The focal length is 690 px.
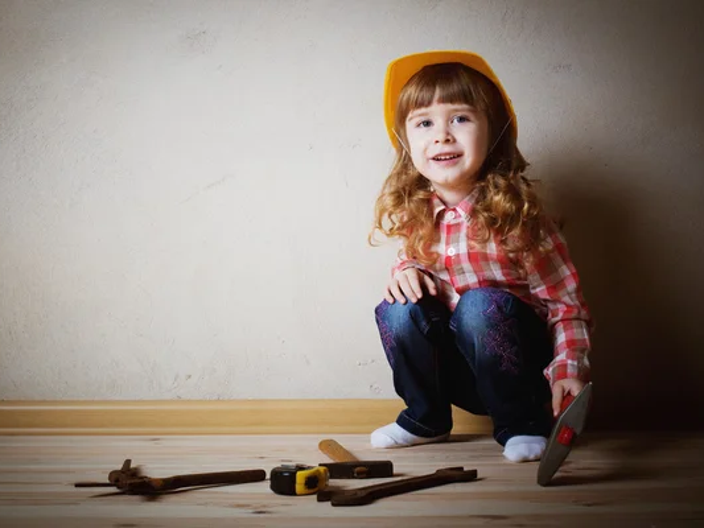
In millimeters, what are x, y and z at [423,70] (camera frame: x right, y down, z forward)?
(144, -392, 1408)

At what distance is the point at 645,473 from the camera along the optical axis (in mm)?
1129

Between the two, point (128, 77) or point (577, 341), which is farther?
point (128, 77)

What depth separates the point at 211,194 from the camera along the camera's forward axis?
157 centimetres

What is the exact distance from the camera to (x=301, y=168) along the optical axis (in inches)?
61.9

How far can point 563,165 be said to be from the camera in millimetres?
1562

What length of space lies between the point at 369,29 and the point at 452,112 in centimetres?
35

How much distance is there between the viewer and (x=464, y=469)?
116cm

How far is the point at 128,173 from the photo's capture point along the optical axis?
5.15 feet

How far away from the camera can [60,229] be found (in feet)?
5.15

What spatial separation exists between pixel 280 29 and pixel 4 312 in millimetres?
900

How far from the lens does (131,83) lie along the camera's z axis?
156cm

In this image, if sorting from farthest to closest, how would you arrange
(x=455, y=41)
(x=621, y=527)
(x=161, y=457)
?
1. (x=455, y=41)
2. (x=161, y=457)
3. (x=621, y=527)

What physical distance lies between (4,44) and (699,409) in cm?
176

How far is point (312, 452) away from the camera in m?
1.34

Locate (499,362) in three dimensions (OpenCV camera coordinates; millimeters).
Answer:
(270, 180, 1273)

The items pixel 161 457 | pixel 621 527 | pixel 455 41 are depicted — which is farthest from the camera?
pixel 455 41

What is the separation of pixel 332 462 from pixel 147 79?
958 mm

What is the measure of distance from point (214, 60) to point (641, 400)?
123 cm

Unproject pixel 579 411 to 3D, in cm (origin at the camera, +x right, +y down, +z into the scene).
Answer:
(33, 22, 103)

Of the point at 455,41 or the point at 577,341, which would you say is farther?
the point at 455,41

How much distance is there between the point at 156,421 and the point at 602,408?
1.00 meters

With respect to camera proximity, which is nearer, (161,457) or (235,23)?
(161,457)
